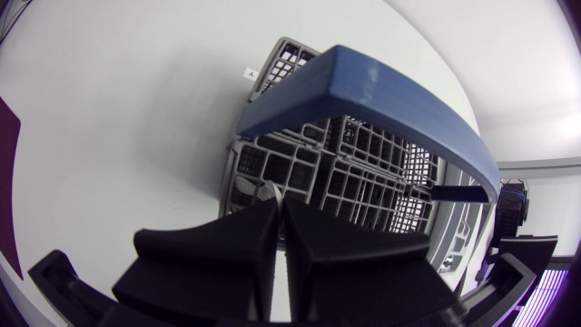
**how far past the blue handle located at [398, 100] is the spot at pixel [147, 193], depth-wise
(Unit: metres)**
0.153 metres farther.

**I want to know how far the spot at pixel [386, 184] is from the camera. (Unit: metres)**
About 0.161 metres from the camera.

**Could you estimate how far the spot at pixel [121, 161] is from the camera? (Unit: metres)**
About 0.192 metres from the camera.

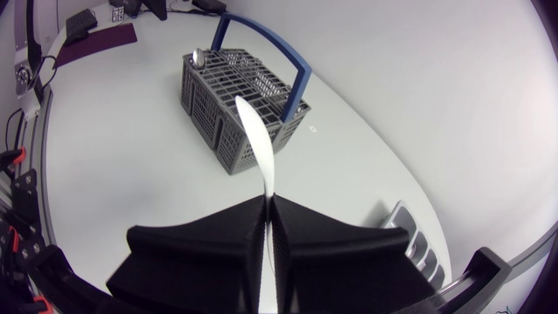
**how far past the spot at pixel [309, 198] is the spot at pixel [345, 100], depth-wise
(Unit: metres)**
0.333 metres farther.

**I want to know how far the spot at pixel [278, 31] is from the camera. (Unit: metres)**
About 0.793 metres from the camera.

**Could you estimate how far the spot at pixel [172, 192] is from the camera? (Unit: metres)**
About 0.284 metres from the camera.

